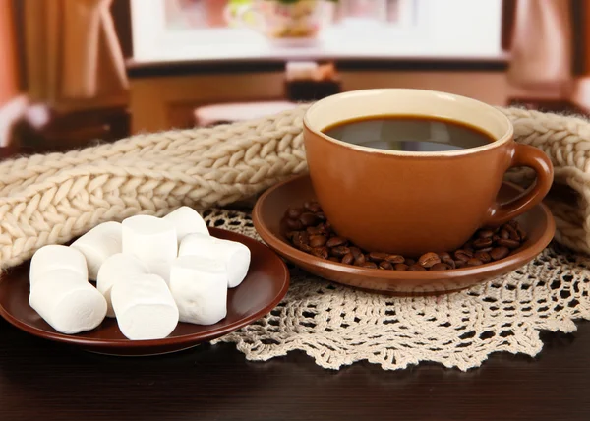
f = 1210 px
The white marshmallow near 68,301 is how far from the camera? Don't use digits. Five hundred thirty-seven millimetres
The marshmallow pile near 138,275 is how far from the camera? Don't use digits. Five hundred fifty-four millimetres
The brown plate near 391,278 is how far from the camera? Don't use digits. Five hundred seventy-six millimetres
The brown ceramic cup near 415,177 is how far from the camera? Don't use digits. Five hundred eighty-six millimetres
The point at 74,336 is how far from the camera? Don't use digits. Five hundred thirty-six millimetres
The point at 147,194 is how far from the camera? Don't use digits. Six hundred sixty millimetres
